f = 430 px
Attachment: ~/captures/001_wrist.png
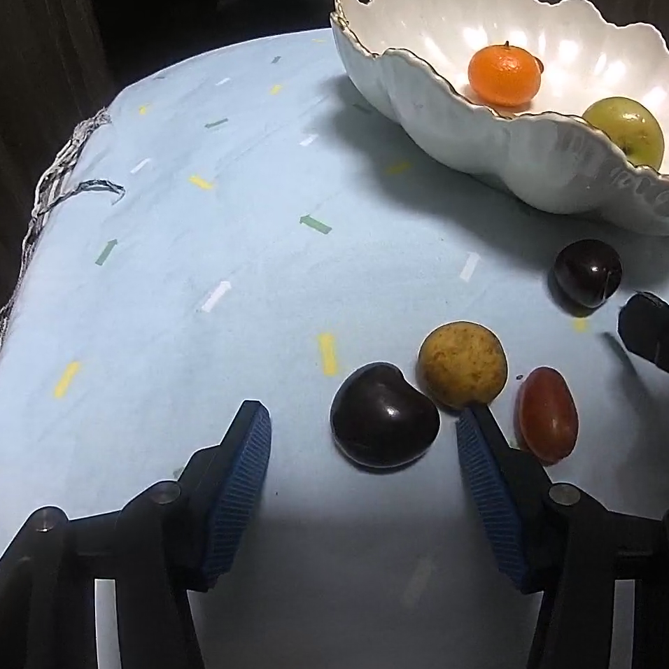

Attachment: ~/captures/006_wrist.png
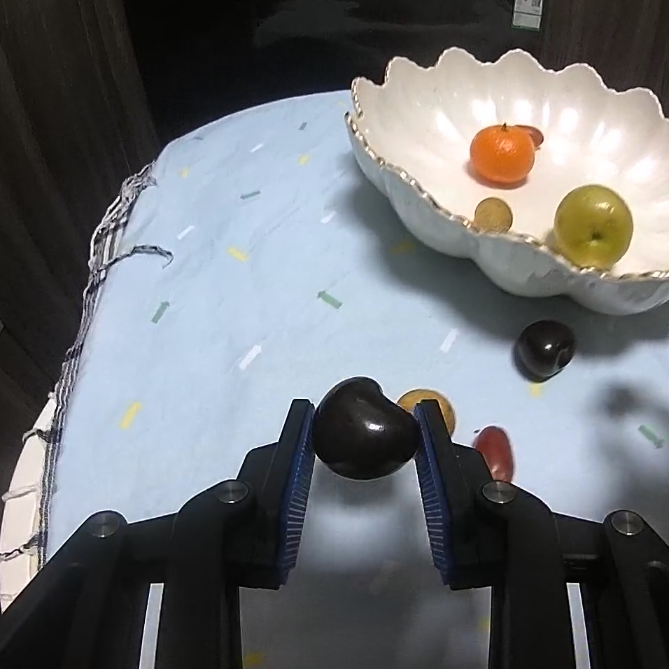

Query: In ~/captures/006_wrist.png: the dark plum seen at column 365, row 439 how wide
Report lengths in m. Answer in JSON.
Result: {"value_m": 0.027}
